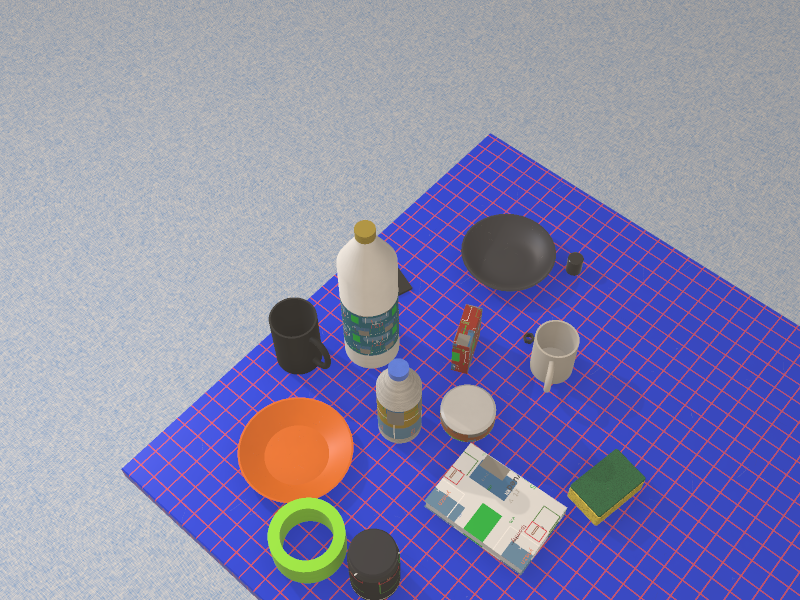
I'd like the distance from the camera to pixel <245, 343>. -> The camera sees pixel <245, 343> at a depth of 2.64 meters.
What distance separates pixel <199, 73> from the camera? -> Pixel <199, 73> is at a depth of 3.16 meters.
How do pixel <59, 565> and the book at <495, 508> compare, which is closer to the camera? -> Pixel <59, 565> and the book at <495, 508> differ in depth, and the closer of them is the book at <495, 508>.
